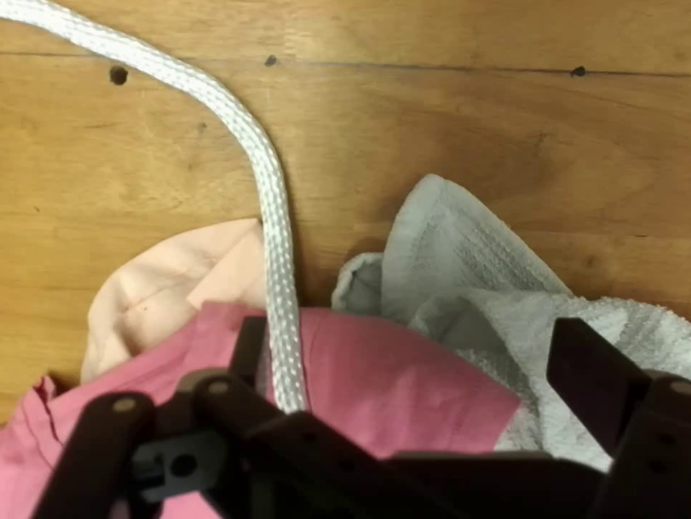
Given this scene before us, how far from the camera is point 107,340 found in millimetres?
243

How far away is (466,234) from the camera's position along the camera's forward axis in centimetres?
26.8

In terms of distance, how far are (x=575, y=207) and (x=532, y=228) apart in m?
0.022

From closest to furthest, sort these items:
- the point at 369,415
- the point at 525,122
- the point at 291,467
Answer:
the point at 291,467
the point at 369,415
the point at 525,122

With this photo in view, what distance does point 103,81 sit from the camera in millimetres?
259

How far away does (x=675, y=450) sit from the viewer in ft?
0.303

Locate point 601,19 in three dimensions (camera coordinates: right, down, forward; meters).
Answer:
(0.115, -0.109, 0.248)

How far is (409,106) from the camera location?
258 mm

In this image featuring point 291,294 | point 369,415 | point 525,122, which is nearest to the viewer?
point 369,415

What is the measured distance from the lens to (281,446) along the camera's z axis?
88mm

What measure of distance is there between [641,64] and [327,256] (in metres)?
0.170

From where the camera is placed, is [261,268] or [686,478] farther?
[261,268]

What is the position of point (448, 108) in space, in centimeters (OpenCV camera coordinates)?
(4.9, -7.2, 25.8)

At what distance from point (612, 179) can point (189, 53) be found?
21.3 centimetres

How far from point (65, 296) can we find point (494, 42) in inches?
10.09

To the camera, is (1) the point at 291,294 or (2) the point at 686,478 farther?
(1) the point at 291,294

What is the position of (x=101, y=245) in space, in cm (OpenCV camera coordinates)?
(-13.1, -0.8, 27.6)

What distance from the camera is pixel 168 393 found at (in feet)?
0.756

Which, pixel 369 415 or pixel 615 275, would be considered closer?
pixel 369 415

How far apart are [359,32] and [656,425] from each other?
8.32 inches

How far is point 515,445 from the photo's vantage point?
207 mm

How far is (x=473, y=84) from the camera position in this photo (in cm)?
25.5

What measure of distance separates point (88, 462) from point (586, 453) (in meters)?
0.187
